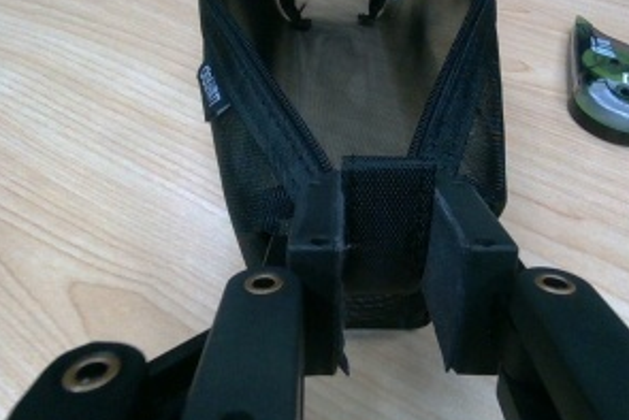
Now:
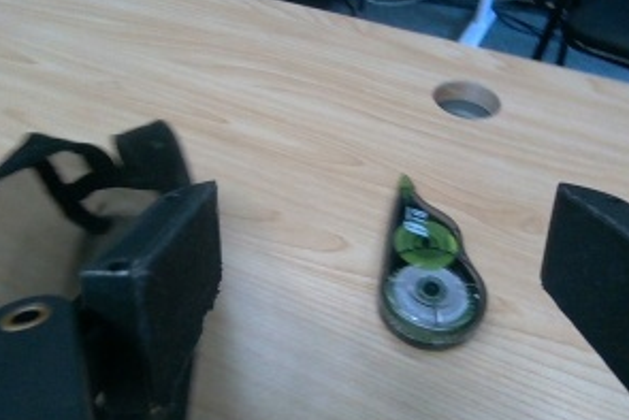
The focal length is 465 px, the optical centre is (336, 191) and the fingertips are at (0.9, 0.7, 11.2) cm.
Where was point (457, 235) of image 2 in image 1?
out of view
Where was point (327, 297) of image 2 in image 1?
[520, 102]
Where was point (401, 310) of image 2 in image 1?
[605, 103]
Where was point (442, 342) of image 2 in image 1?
out of view
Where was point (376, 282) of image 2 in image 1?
[563, 95]
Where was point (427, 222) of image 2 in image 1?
[612, 48]
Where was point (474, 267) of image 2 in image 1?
out of view
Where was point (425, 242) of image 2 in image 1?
[614, 61]
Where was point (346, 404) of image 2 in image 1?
[555, 174]
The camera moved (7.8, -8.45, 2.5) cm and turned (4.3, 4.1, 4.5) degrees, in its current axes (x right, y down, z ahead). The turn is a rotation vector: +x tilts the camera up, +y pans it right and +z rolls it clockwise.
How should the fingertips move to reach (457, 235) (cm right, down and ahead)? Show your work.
Match in image 1: out of view, so can't triangulate
Depth ≈ 23.2 cm
Right of the camera = (x - centre x) · depth / focal length = (457 - 336) · 23.2 / 465 = 6.0 cm
Down from the camera = (y - centre y) · depth / focal length = (235 - 191) · 23.2 / 465 = 2.2 cm
From the fingertips = (right, down, depth) - fingertips = (6.0, 2.2, 23.2) - (0.9, 0.7, 11.2) = (5.1, 1.5, 12.0) cm
Between the fingers? no
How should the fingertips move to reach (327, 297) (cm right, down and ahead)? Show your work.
Match in image 1: (520, 102)
Lens distortion: small
Without the rotation = (520, 102) rotated by (-4.3, -4.1, -4.5) degrees = (475, 127)
Parallax in y = 127 - 297 = -170 px
Pixels from centre = 127 - 191 = -64 px
Depth = (focal length · move down - pixels from centre · move ahead) / parallax = (465 · (-8.45) - (-64) · 2.5) / (-170) = (-3929.25 - (-160)) / (-170) = -3769.25 / (-170) = 22.2 cm
Right of the camera = (x - centre x) · depth / focal length = (327 - 336) · 22.2 / 465 = -0.4 cm
Down from the camera = (y - centre y) · depth / focal length = (297 - 191) · 22.2 / 465 = 5.1 cm
From the fingertips = (right, down, depth) - fingertips = (-0.4, 5.1, 22.2) - (0.9, 0.7, 11.2) = (-1.3, 4.4, 11.0) cm
Between the fingers? no
